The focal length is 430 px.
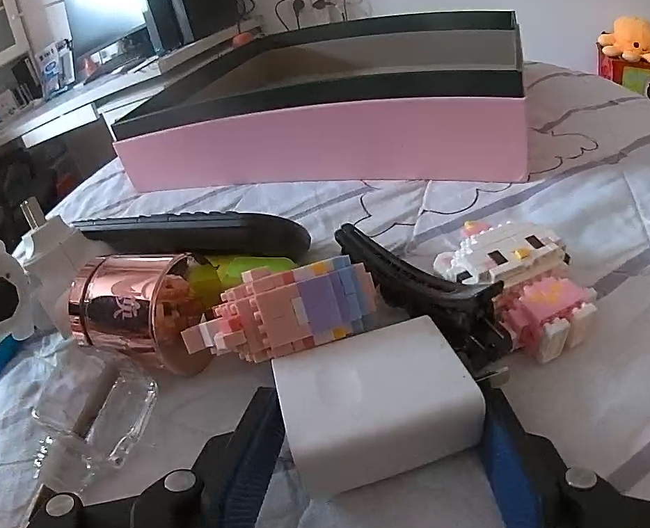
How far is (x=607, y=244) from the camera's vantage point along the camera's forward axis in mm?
148

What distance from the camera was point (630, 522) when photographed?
0.050 meters

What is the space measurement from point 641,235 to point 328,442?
0.154m

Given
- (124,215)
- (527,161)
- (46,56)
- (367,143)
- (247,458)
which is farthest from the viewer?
(46,56)

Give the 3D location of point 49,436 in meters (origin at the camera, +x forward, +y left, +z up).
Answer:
(0.143, 0.119, -0.069)

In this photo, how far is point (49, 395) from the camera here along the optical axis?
0.530 ft

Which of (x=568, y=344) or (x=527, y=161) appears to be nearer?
(x=568, y=344)

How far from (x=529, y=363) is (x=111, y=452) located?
0.146 meters

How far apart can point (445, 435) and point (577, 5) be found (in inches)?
52.90

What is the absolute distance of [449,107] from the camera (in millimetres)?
189

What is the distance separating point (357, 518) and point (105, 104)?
1.324 metres

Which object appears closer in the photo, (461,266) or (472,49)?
(461,266)

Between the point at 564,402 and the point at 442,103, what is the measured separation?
0.145m

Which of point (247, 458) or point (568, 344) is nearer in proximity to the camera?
point (247, 458)

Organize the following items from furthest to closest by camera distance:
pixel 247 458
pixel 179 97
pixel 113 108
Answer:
pixel 113 108 > pixel 179 97 > pixel 247 458

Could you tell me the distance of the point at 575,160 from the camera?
0.202 metres

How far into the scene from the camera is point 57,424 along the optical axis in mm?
147

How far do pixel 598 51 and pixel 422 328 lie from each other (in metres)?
1.267

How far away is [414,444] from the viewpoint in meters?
0.095

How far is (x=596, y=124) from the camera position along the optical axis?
0.755 feet

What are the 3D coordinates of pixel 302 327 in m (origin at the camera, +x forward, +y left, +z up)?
(0.118, 0.006, -0.017)

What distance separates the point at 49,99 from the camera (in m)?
1.766

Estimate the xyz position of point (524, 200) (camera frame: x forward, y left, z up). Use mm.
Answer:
(185, -93, 31)
